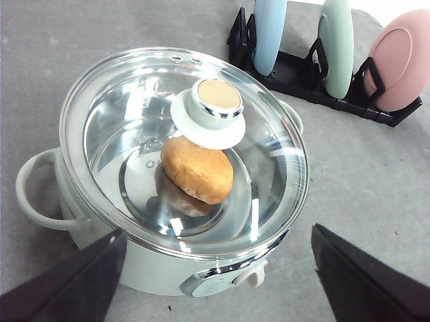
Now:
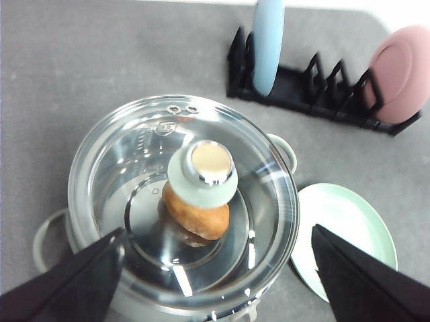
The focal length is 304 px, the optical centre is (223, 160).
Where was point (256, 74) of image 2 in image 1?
[258, 52]
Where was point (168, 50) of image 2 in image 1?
[167, 30]
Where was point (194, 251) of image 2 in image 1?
[193, 220]
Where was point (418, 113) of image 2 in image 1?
[420, 98]
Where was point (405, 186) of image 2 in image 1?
[407, 174]
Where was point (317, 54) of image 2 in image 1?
[318, 40]
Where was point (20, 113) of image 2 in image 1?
[10, 75]
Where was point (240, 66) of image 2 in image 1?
[242, 44]
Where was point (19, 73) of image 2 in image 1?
[12, 38]
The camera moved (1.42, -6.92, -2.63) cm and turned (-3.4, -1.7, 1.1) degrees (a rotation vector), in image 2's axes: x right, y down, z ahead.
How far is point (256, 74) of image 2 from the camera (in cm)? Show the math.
Match in image 1: (258, 52)
Lens distortion: small
Corrected for the turn = (258, 52) rotated by (3.4, 1.7, -1.1) degrees = (266, 30)
Disparity in y = 30 - 74 = -44 px
Pixels from centre = 30 - 160 = -130 px
Depth = (focal length * move down - pixels from centre * move ahead) / disparity = (304 * (-6.92) - (-130) * (-2.63)) / (-44) = (-2103.68 - 341.9) / (-44) = -2445.58 / (-44) = 55.6 cm
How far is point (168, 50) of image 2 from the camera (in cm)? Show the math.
Match in image 1: (167, 30)
Lens distortion: small
Corrected for the turn = (167, 30) rotated by (3.4, 1.7, -1.1) degrees = (172, 10)
Disparity in y = 10 - 50 = -40 px
Pixels from centre = 10 - 160 = -150 px
Depth = (focal length * move down - pixels from centre * move ahead) / disparity = (304 * (-6.92) - (-150) * (-2.63)) / (-40) = (-2103.68 - 394.5) / (-40) = -2498.18 / (-40) = 62.5 cm
